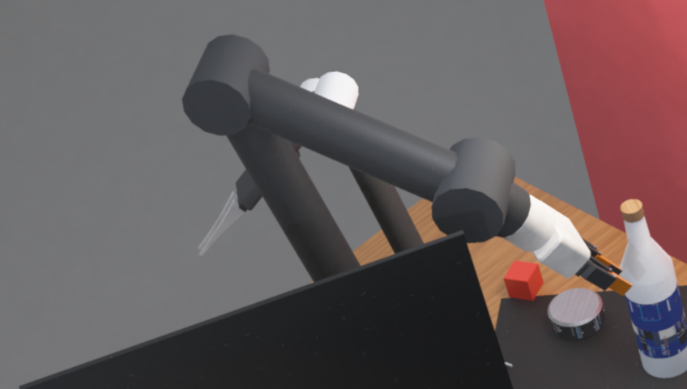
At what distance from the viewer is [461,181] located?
7.282 feet

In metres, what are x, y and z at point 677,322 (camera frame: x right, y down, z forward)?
(0.480, 0.184, 2.531)

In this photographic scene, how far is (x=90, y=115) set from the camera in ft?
17.605

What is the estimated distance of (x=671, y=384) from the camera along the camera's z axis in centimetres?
257.2

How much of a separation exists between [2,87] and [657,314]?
3.538 m

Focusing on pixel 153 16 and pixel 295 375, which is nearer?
pixel 295 375

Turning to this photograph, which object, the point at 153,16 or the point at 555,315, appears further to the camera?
the point at 153,16

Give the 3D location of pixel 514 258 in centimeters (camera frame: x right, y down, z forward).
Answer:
(28.1, 10.4, 288.9)

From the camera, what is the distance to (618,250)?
9.288ft

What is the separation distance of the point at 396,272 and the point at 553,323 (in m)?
0.588

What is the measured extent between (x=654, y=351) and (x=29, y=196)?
2.909 meters

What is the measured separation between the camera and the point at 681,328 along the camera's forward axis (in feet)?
8.344

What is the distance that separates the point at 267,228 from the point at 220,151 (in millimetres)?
429

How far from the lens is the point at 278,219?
8.081 feet

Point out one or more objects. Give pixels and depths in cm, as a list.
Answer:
- can (576, 314): 269.1 cm
- cube (523, 280): 277.2 cm

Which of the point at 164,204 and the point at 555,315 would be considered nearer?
the point at 555,315

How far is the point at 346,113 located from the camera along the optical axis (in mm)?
2297

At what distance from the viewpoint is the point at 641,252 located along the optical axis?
2.462m
